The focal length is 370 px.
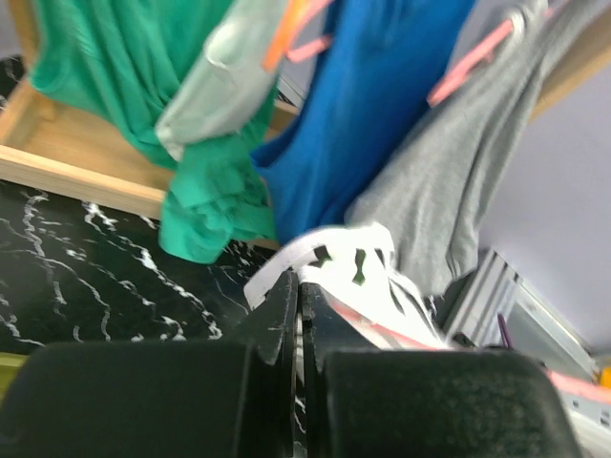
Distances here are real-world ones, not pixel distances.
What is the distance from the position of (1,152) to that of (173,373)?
1.635 feet

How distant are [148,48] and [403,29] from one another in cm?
23.9

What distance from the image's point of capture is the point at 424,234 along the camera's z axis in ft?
1.643

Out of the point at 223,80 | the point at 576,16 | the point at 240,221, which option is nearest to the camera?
the point at 223,80

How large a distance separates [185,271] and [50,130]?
10.10 inches

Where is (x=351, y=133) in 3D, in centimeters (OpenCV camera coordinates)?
(5.0, -11.1, 41.4)

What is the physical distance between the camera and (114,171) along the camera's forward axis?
1.610 feet

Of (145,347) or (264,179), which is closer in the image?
(145,347)

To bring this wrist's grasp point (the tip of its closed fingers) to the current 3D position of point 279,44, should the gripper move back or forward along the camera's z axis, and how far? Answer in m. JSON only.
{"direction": "forward", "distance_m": 0.031}

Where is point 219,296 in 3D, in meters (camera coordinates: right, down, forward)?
(-0.115, 0.083, 0.486)

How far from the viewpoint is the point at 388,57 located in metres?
0.350

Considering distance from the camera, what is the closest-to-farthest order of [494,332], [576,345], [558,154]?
[558,154]
[494,332]
[576,345]

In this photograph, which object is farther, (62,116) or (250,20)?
(62,116)

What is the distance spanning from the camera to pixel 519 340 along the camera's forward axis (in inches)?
26.37

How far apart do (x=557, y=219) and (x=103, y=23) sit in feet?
2.271

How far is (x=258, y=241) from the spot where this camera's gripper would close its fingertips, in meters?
0.386

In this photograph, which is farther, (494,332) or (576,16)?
(494,332)

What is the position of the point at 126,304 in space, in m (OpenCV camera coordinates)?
(-0.214, 0.086, 0.438)

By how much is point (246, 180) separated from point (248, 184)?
0.011m

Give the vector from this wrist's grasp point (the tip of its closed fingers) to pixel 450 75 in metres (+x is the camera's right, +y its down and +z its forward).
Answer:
(0.082, -0.107, 0.057)

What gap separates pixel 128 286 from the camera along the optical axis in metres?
0.447

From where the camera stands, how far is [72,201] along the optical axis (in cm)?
46.2

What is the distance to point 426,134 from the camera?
0.319m

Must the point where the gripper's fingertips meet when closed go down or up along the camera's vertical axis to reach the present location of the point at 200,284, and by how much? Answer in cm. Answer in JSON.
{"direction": "down", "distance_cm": 4.8}

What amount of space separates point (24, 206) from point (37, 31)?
19.8 centimetres

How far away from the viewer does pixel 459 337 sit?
2.013 ft

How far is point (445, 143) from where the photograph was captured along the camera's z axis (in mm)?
420
